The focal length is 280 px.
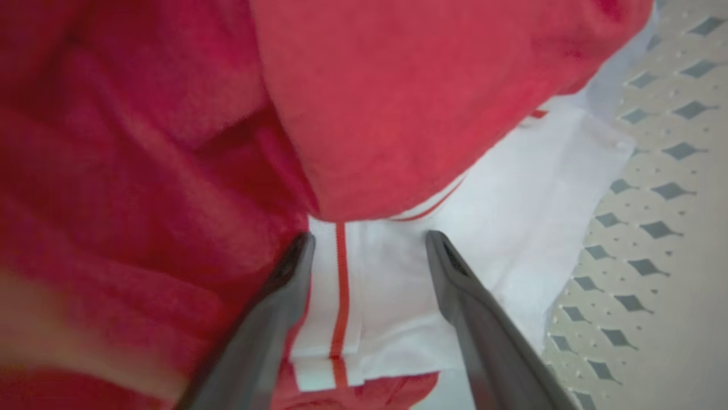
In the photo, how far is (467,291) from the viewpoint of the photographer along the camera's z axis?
77 mm
